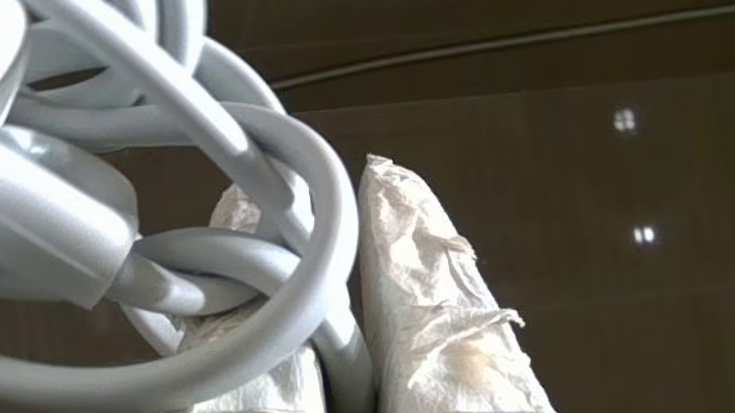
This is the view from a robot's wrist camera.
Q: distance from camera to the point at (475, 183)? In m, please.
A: Roughly 1.20 metres
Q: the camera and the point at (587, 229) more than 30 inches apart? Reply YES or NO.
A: YES
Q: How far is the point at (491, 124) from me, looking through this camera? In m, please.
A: Roughly 1.19 metres
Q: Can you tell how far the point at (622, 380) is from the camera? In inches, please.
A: Roughly 48 inches
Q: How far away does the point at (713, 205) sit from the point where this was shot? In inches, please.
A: Roughly 51 inches
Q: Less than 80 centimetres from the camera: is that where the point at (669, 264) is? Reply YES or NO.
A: NO
